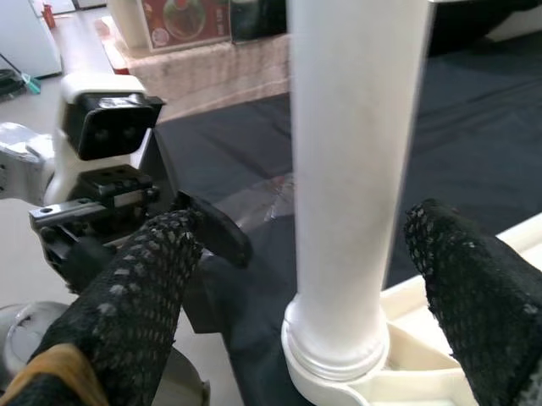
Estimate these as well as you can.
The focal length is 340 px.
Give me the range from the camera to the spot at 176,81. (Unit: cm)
About 76.0 centimetres from the camera.

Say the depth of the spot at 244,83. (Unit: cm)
About 82.1 centimetres.

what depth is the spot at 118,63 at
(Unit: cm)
It's 71.6 centimetres away.

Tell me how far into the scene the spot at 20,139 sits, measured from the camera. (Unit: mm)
Depth: 259 millimetres.

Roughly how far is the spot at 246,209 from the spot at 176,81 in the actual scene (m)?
They're about 0.528 metres apart.

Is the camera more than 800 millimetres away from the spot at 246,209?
No.

